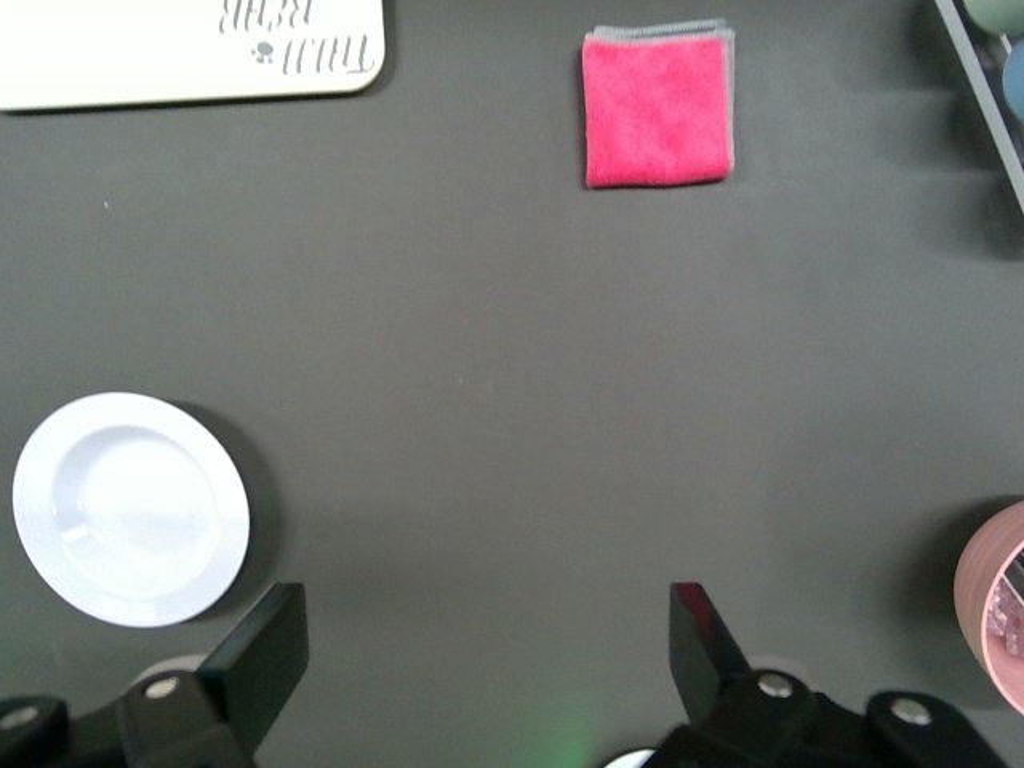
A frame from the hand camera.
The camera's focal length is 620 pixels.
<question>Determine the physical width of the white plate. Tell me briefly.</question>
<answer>I'd put it at 225 mm.</answer>
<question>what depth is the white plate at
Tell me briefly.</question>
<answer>It's roughly 581 mm from the lens.</answer>
